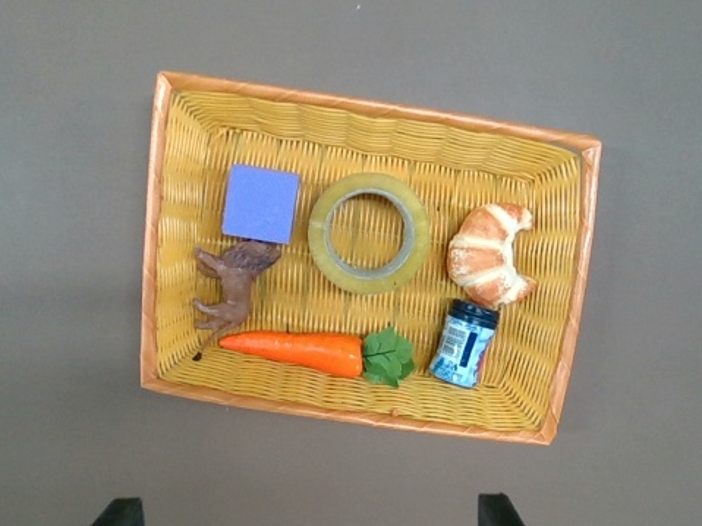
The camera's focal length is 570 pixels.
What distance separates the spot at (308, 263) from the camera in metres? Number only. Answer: 0.569
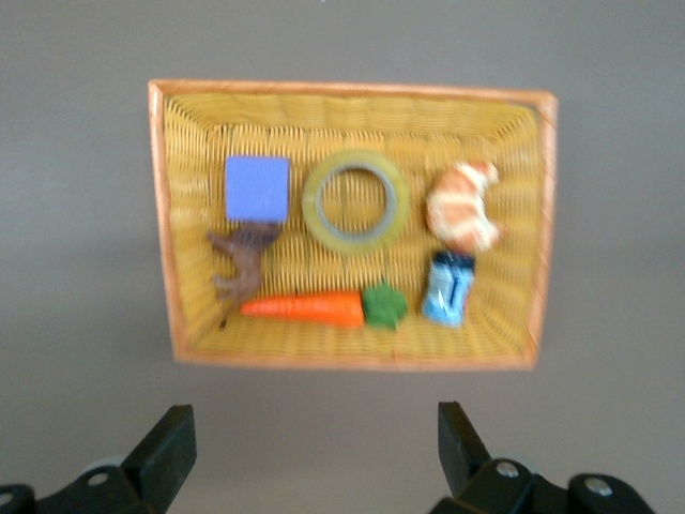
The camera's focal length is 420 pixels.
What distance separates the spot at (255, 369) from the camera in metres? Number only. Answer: 0.510
